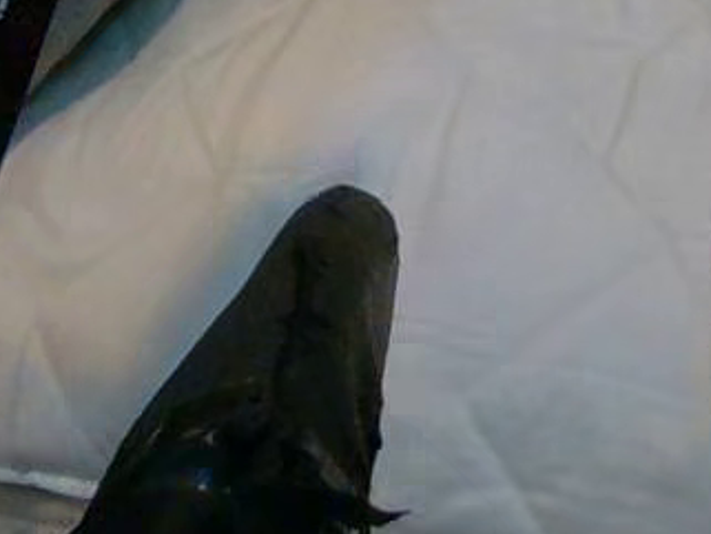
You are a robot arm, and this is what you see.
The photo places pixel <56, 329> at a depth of 39.4 cm.
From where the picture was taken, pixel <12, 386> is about 39.9 cm away.
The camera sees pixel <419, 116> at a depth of 36.8 cm.
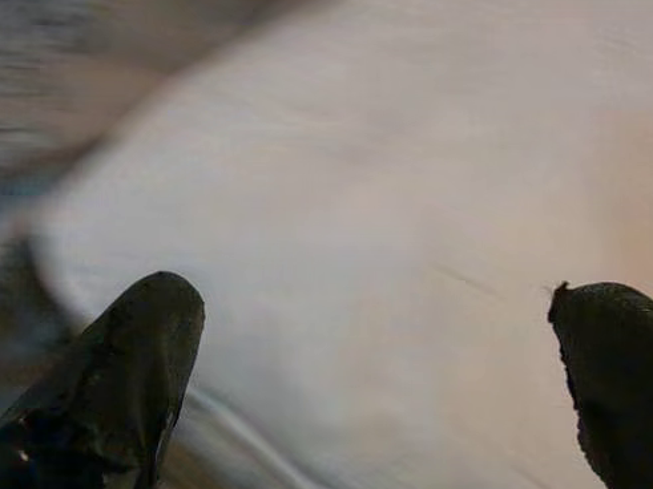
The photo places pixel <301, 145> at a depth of 36.7 cm.
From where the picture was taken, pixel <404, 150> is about 35.7 cm away.
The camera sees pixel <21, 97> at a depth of 35.7 cm.
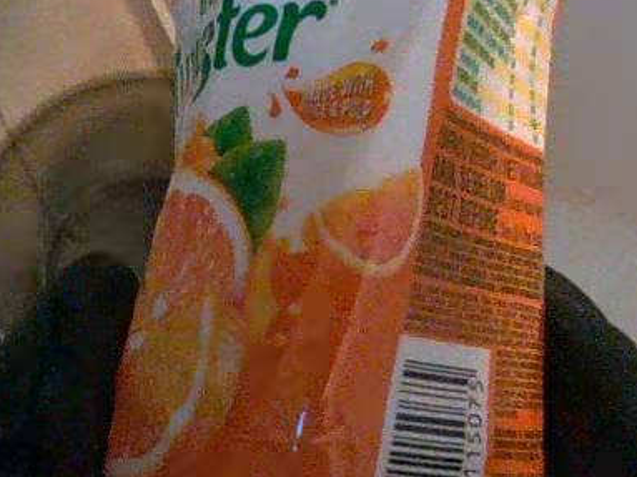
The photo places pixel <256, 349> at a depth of 6.5 cm.
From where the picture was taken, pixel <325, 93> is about 6.9 cm away.
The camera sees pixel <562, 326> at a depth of 8.1 cm.
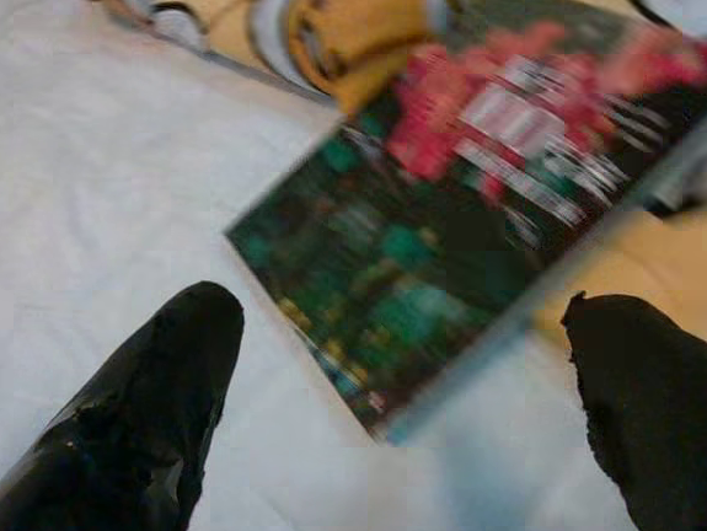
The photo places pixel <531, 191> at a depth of 19.9 cm.
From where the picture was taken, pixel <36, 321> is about 27.5 cm away.
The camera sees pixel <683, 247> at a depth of 17.1 cm.
